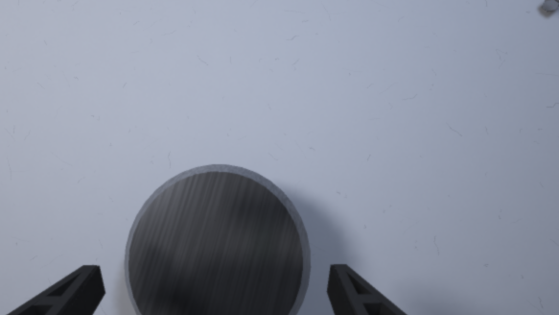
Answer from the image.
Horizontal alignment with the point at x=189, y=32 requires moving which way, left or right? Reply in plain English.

Relative to the end effector, the point at x=189, y=32 falls on the left.

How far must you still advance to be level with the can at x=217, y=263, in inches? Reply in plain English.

Along the tool axis, the can at x=217, y=263 sits beyond the tool tip by 0.7in.

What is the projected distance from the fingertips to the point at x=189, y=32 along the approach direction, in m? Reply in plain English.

Along the tool axis, the point at x=189, y=32 sits beyond the tool tip by 0.120m.

